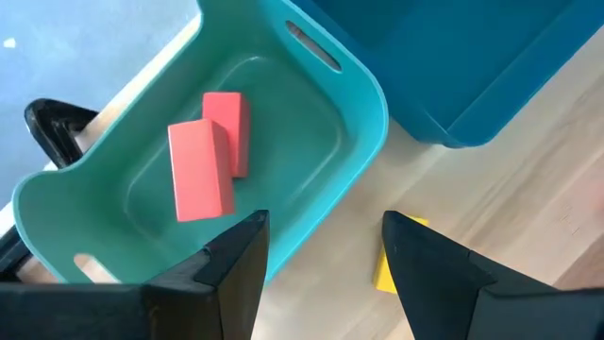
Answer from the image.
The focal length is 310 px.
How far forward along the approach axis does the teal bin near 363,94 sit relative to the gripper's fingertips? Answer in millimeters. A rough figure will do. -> 95
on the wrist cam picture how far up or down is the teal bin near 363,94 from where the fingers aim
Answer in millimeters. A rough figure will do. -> up: 36
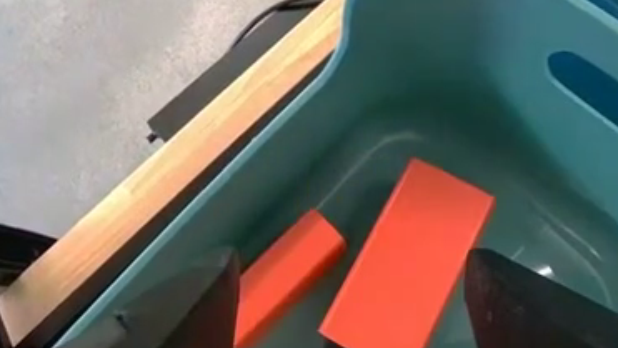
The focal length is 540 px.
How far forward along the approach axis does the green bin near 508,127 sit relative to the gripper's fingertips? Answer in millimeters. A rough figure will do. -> 76
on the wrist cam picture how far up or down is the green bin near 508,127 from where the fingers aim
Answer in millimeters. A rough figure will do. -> up: 12
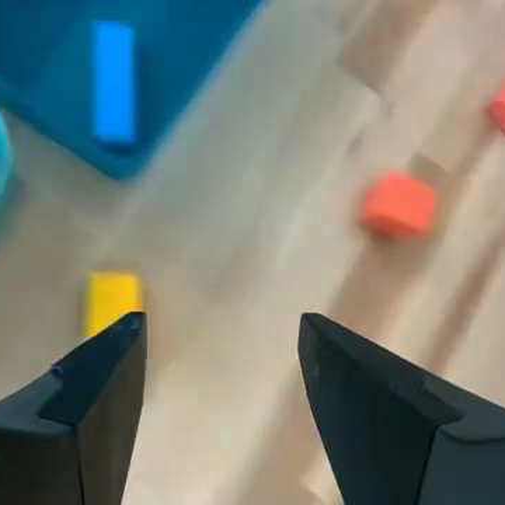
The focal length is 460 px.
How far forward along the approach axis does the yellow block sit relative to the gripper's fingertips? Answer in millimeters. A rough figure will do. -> 139
